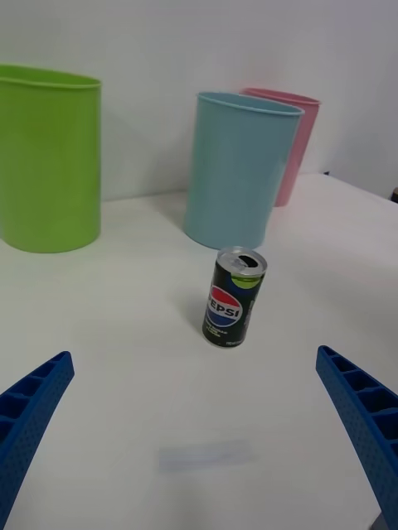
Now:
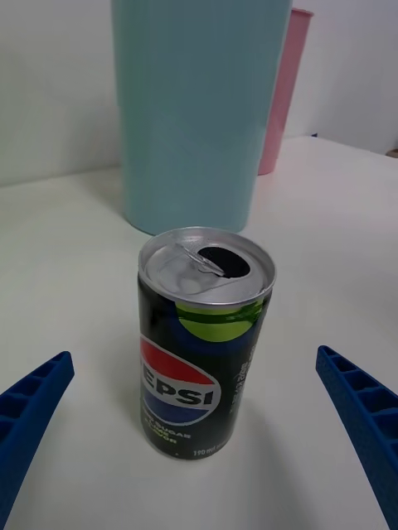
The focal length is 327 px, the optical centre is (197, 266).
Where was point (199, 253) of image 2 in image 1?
[238, 257]
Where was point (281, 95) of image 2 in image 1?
[296, 154]
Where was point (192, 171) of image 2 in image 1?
[232, 209]
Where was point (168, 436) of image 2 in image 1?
[217, 333]
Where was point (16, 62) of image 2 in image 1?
[125, 127]
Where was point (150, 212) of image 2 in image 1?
[203, 230]
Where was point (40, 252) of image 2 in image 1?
[137, 248]
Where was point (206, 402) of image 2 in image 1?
[235, 315]
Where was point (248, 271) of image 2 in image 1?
[257, 265]
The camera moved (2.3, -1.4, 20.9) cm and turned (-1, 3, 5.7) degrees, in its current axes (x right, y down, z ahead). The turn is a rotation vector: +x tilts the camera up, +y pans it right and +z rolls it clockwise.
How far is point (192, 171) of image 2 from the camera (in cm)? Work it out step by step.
In image 1: (232, 209)
Lens distortion: small
Without the rotation = (232, 209) rotated by (1, -3, -5.7) degrees = (209, 201)
Parallax in y = 201 − 171 = 30 px
Pixels from centre = 201 − 266 = -65 px
Depth = (focal length × move down − pixels from centre × move ahead) ÷ parallax = (327 × (-1.4) − (-65) × 20.9) ÷ 30 = (-457.8 − (-1358.5)) ÷ 30 = 900.7 ÷ 30 = 30.0 cm
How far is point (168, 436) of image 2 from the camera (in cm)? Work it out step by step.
In image 1: (217, 333)
Lens distortion: small
Without the rotation = (217, 333) rotated by (1, -3, -5.7) degrees = (206, 325)
Parallax in y = 325 − 436 = -111 px
Pixels from centre = 325 − 266 = 59 px
Depth = (focal length × move down − pixels from centre × move ahead) ÷ parallax = (327 × (-1.4) − 59 × 20.9) ÷ (-111) = (-457.8 − 1233.1) ÷ (-111) = -1690.9 ÷ (-111) = 15.2 cm
